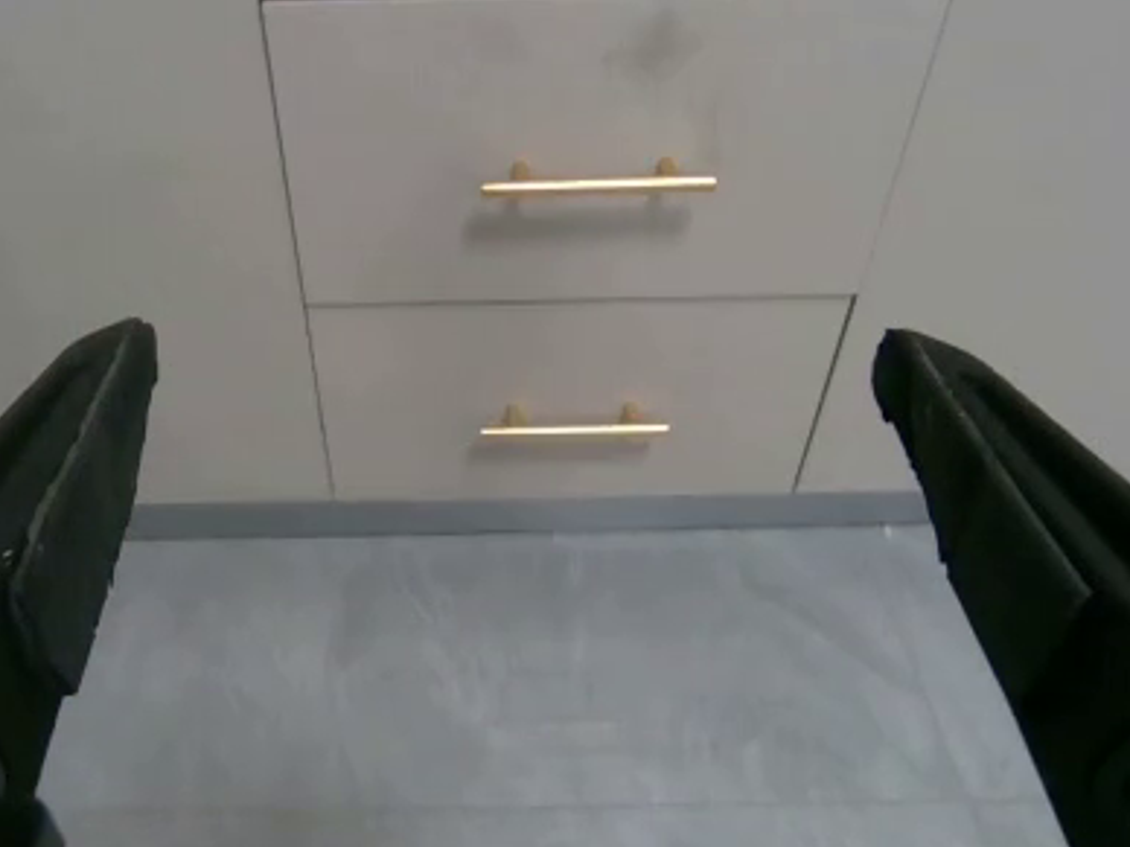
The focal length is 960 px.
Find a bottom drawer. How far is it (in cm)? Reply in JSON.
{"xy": [720, 365], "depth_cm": 68.5}
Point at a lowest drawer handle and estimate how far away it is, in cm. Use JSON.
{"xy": [662, 184], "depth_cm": 56.8}
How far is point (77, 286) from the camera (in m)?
0.631
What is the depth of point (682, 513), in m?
0.861
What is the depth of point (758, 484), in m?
0.787
